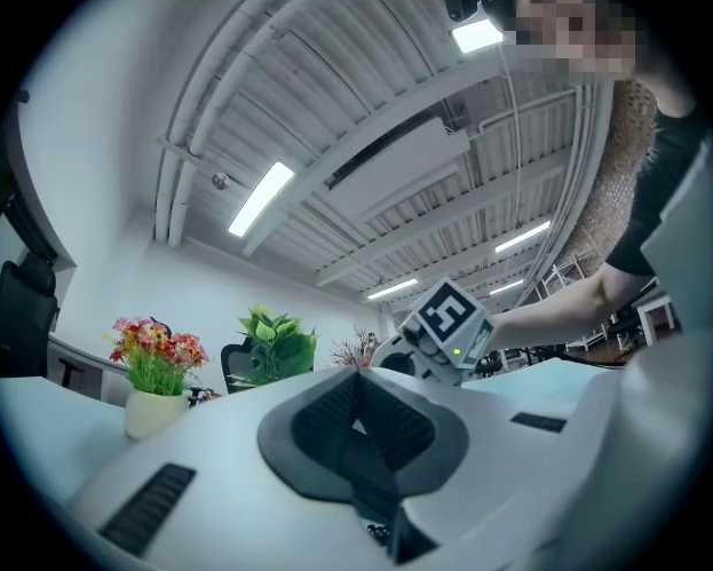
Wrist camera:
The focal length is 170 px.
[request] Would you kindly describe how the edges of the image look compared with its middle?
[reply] The view is curved by a wide-angle lens, and the corners fade to black.
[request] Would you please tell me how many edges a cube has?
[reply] A cube has twelve edges.
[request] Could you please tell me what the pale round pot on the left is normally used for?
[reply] It is normally used for holding plants or flowers.
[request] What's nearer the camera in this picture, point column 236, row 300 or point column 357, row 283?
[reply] point column 236, row 300
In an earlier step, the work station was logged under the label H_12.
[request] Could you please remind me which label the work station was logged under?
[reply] Label H_12.
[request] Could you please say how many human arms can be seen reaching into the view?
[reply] One arm can be seen reaching in.
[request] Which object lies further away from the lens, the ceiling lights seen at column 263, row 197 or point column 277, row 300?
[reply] point column 277, row 300
